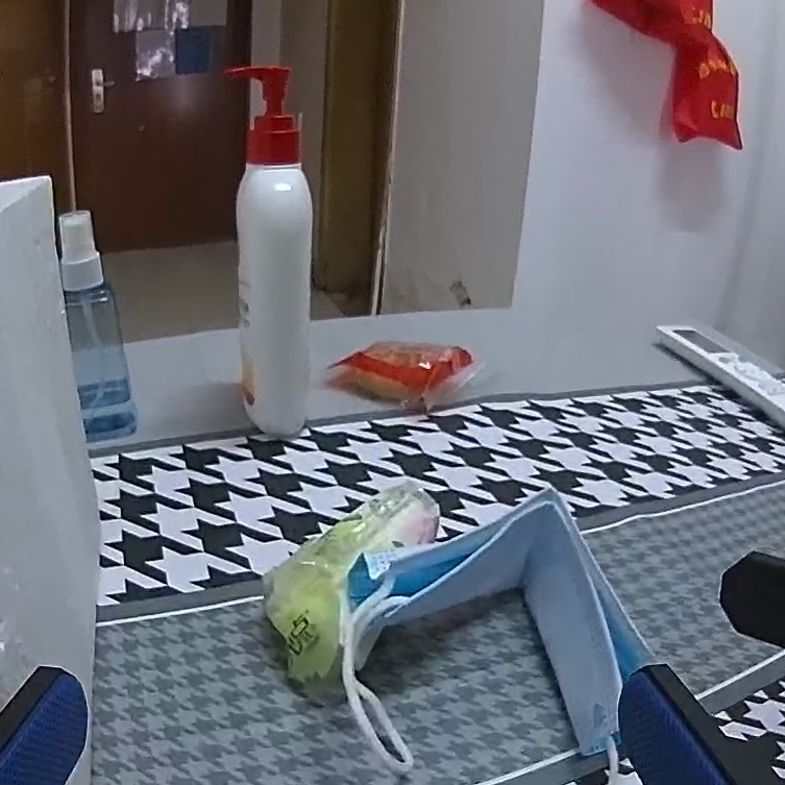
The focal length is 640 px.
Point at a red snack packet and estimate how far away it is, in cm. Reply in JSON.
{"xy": [410, 373], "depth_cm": 38.9}
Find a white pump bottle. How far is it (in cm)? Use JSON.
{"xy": [274, 279], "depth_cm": 30.9}
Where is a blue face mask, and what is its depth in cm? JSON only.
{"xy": [552, 583], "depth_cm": 23.5}
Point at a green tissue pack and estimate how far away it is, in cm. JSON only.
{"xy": [337, 582], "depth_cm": 21.7}
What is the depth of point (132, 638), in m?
0.235
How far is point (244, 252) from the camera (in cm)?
30.7
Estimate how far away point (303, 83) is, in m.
2.708
